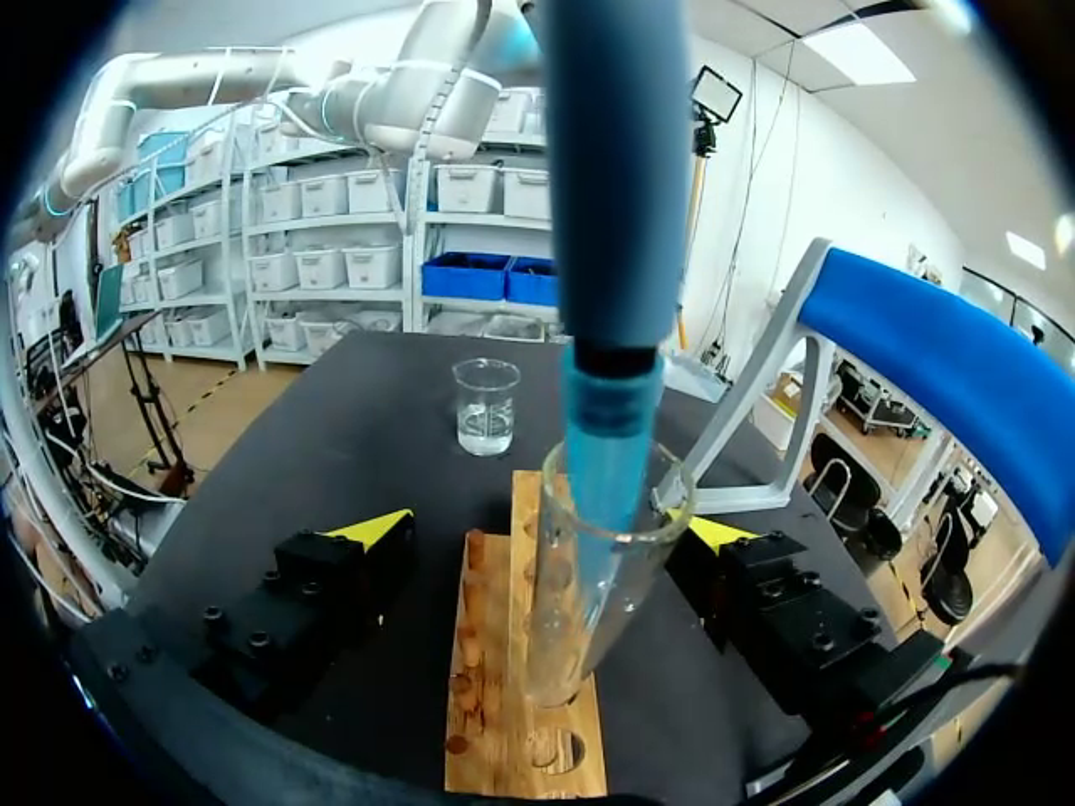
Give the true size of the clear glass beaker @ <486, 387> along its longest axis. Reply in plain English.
The physical length of the clear glass beaker @ <486, 387> comes to roughly 0.100 m.
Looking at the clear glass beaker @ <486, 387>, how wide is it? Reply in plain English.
The clear glass beaker @ <486, 387> is approximately 0.054 m in width.
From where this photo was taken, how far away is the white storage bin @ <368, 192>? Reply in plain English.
From where the picture was taken, the white storage bin @ <368, 192> is about 1.434 m away.
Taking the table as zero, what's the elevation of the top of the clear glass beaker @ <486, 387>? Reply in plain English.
The top of the clear glass beaker @ <486, 387> is 0.081 m above the table.
